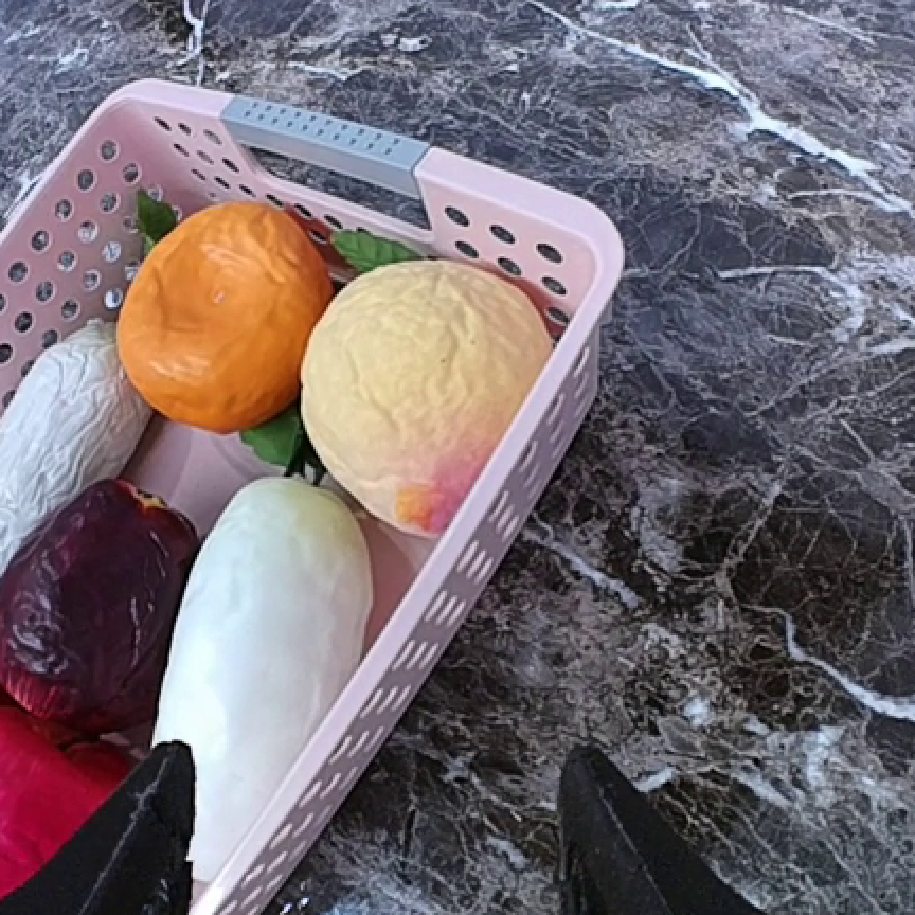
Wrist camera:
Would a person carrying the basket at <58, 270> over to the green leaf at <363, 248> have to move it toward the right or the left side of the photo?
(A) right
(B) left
A

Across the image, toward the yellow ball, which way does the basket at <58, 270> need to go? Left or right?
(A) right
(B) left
A

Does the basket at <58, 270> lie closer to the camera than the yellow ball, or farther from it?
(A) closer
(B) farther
B

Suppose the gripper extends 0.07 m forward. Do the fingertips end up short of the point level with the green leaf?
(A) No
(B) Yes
B

